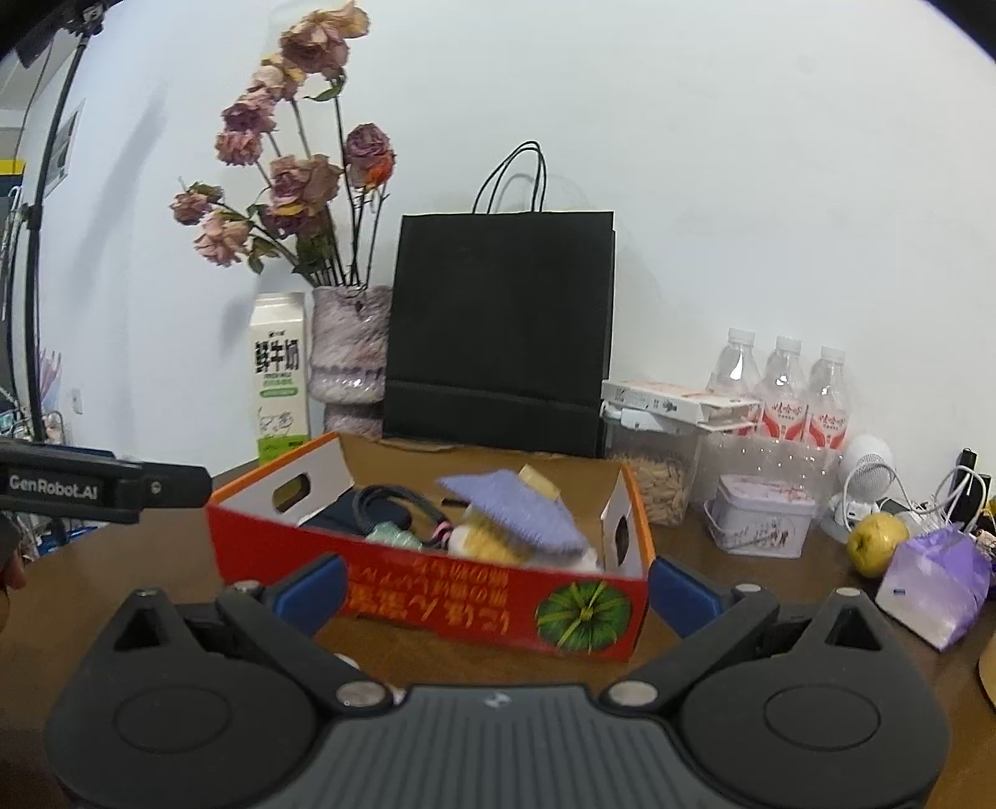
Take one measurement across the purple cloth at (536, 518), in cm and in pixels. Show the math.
Physical size ≈ 9.8 cm
Opposite edges: (467, 474), (586, 550)
Apparent size = √((586 - 467)² + (550 - 474)²) = 141 px
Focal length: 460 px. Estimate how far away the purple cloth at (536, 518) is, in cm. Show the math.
Distance from the camera = focal length × physical size / apparent size = 460 × 9.8 / 141 = 32.0 cm
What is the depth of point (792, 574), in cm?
37.8
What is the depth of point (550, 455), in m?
0.478
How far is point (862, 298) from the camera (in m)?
0.429
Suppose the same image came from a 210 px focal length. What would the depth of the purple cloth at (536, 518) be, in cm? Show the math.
Distance from the camera = focal length × physical size / apparent size = 210 × 9.8 / 141 = 14.6 cm
